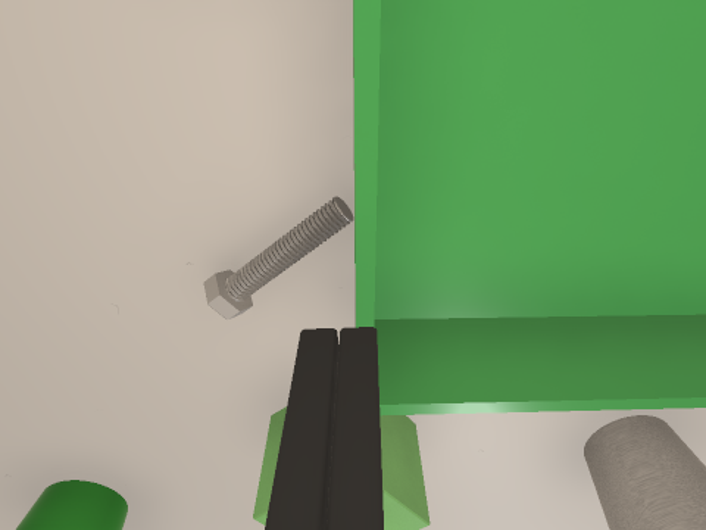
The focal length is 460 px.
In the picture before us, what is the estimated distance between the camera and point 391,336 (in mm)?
202

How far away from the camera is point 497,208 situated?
182 mm

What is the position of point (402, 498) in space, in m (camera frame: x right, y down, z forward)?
(0.022, 0.104, 0.202)

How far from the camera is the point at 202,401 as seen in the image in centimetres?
24.5

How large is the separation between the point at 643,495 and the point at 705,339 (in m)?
0.09

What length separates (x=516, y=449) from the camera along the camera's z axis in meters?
0.27

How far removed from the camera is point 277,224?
0.19 m

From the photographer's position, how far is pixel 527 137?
0.17 metres

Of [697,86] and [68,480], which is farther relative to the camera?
[68,480]

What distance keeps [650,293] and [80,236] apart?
251mm

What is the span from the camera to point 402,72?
15.4 centimetres

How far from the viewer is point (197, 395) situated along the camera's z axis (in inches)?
9.54

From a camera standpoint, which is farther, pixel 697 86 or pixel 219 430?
pixel 219 430

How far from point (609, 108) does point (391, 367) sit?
127 millimetres

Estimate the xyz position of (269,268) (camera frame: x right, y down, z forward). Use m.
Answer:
(-0.033, 0.002, 0.183)

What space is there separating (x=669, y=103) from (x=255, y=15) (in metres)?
0.15
